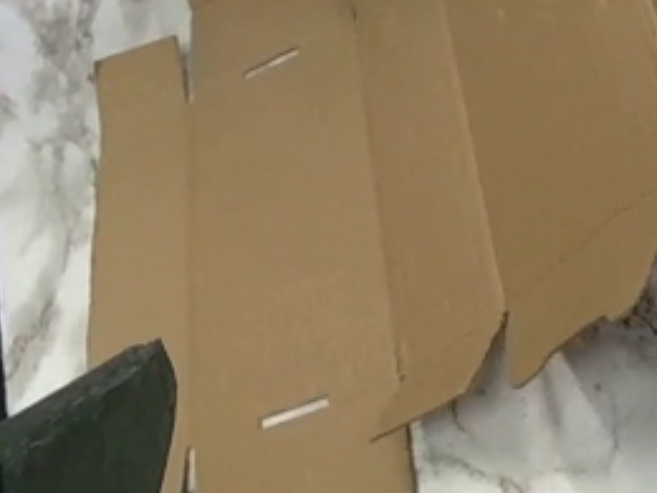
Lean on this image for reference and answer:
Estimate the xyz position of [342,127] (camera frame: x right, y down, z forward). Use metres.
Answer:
(0.007, -0.050, 0.422)

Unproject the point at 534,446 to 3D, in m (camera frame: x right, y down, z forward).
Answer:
(0.066, 0.064, 0.315)

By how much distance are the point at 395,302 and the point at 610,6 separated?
0.131 metres

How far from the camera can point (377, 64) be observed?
1.389 ft

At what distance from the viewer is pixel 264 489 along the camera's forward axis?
0.362 meters

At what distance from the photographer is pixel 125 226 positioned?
1.525ft

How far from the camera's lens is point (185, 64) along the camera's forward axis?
1.651 feet

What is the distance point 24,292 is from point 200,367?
12.7 centimetres

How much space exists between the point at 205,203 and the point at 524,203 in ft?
0.536

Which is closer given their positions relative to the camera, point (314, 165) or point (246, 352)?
point (246, 352)

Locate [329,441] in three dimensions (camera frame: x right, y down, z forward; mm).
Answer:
(1, 69, 356)

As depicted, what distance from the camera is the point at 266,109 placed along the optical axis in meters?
0.451

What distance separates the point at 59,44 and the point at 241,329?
0.250m

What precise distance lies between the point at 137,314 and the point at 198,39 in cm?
14.6

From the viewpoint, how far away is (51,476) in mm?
108

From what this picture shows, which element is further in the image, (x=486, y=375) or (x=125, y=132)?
(x=125, y=132)

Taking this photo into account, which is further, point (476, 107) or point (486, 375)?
point (476, 107)

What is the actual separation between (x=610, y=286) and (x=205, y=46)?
0.281m

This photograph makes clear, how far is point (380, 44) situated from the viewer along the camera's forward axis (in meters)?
0.427

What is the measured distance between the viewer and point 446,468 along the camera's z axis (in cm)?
32.9

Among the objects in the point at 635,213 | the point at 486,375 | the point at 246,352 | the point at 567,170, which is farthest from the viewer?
the point at 246,352

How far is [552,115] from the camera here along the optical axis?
32.9 cm

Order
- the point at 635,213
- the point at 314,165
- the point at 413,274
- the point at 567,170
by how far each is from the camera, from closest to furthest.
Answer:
the point at 635,213 → the point at 567,170 → the point at 413,274 → the point at 314,165
